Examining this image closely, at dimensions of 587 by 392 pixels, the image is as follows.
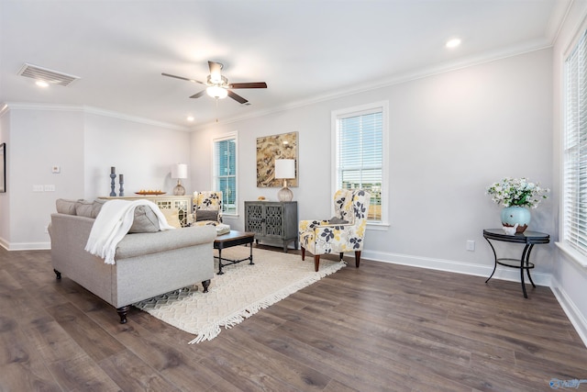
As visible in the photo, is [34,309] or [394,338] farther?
[34,309]

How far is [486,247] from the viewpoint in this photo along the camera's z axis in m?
3.27

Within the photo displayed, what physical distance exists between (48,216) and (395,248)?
5994mm

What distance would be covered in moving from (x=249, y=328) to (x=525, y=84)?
375 cm

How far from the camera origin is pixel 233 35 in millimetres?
2787

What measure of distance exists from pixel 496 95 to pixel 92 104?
20.4 feet

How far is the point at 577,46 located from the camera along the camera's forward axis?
2.26 m

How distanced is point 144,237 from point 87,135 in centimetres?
415

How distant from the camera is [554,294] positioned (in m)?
2.69

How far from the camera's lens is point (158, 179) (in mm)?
6219

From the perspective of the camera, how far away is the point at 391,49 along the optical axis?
10.2 feet

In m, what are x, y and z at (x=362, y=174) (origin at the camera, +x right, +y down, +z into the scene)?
(1.06, -0.32, 4.25)

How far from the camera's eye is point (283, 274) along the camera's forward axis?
3.41 metres

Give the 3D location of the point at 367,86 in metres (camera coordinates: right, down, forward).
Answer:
(1.09, -1.61, 4.09)

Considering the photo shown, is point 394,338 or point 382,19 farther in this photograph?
point 382,19

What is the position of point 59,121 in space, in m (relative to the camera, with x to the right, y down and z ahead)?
(-4.24, -1.34, 5.02)

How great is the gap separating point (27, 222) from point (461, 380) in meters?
6.58

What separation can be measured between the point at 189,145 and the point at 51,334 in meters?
5.39

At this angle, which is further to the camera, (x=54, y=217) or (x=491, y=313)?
(x=54, y=217)

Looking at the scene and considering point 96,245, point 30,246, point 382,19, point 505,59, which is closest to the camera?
point 96,245

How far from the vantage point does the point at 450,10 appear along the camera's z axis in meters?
2.46

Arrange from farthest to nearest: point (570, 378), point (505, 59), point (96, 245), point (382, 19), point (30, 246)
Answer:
1. point (30, 246)
2. point (505, 59)
3. point (382, 19)
4. point (96, 245)
5. point (570, 378)

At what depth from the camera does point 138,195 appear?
221 inches
